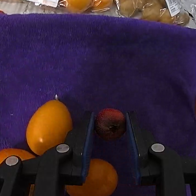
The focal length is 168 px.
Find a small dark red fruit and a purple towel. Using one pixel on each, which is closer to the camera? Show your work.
Small dark red fruit: at (111, 124), depth ≈ 11.1 cm
Purple towel: at (84, 59), depth ≈ 16.0 cm
Comparison: 11.1 < 16.0
Closer to the camera: small dark red fruit
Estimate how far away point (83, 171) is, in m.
0.067
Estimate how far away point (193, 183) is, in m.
0.063
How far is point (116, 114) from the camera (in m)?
0.114
